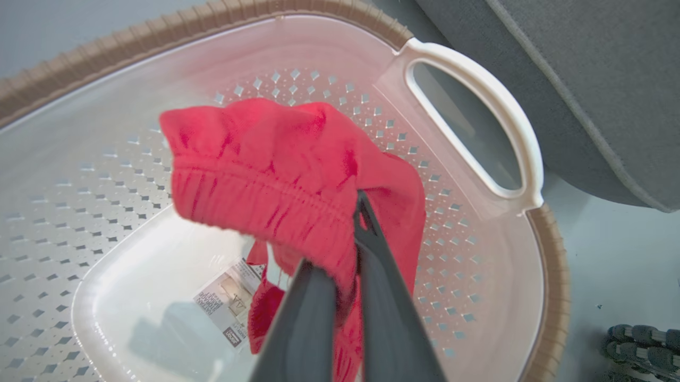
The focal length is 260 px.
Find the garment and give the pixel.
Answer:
(276, 174)

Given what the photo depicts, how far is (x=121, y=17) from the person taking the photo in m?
0.242

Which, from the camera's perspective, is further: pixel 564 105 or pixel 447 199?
pixel 564 105

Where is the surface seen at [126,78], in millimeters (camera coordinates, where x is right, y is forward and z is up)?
(-94, 110, 47)

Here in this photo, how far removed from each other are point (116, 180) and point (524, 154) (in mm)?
216

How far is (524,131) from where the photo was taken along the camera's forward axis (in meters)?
0.110

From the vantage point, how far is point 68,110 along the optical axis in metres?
0.102

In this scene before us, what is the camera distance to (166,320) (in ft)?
0.626

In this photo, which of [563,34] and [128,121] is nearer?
[128,121]

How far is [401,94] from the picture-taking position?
157 mm

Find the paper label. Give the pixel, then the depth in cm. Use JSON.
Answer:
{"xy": [229, 302], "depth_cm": 19.8}

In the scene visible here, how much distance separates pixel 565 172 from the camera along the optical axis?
27.6 cm

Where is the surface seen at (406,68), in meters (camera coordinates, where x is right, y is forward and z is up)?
(0.037, 0.144, 0.065)

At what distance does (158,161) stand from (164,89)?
5.6 centimetres

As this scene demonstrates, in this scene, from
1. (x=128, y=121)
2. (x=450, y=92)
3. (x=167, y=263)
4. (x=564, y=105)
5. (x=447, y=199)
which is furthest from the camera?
(x=450, y=92)

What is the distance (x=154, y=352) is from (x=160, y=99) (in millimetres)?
181

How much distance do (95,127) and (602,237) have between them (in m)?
0.571

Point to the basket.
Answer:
(553,275)

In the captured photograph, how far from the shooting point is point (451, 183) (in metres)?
0.164

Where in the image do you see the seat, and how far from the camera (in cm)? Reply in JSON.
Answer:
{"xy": [584, 79], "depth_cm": 20.8}

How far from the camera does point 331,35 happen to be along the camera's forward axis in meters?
0.147
